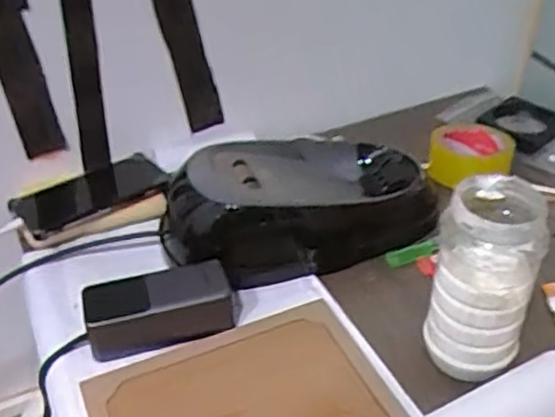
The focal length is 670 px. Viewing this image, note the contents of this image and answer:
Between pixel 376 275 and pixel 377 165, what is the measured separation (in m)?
0.13

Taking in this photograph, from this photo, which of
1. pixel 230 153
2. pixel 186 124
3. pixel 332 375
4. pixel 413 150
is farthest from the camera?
pixel 186 124

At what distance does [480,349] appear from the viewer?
21.27 inches

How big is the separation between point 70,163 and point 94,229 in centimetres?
8.4

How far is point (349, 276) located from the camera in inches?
26.83

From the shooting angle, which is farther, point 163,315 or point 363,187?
point 363,187

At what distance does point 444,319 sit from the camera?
538 millimetres

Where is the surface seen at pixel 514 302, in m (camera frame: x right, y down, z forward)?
(0.183, 0.072, 0.512)

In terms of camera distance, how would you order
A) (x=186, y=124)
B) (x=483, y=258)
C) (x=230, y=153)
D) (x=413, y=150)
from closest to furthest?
(x=483, y=258) → (x=230, y=153) → (x=413, y=150) → (x=186, y=124)

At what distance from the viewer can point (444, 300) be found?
53.1 cm

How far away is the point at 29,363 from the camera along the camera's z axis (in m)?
0.89

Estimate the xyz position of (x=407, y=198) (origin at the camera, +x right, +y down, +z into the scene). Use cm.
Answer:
(13.9, -1.0, 70.9)

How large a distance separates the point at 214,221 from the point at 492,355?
28.9 cm

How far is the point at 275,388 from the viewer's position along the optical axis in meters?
0.56

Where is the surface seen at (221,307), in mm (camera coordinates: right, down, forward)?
(-50, 88, 594)

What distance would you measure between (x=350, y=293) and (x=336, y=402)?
0.15 m

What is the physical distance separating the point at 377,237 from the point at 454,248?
0.18 meters

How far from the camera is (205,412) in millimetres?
547

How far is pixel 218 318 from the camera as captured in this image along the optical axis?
1.973 ft

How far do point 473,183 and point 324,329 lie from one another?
0.637ft

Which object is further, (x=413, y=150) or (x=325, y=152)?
(x=413, y=150)

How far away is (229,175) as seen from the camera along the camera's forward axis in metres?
0.65

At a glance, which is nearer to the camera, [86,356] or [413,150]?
[86,356]
